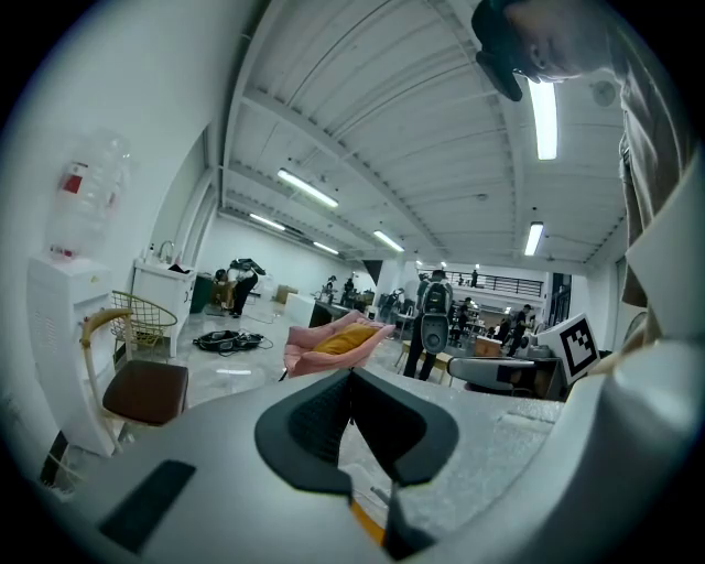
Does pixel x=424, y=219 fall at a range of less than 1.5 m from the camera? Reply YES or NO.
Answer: NO.
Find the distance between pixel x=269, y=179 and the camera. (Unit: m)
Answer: Around 3.31 m.
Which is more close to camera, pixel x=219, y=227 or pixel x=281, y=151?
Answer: Looks like pixel x=281, y=151.
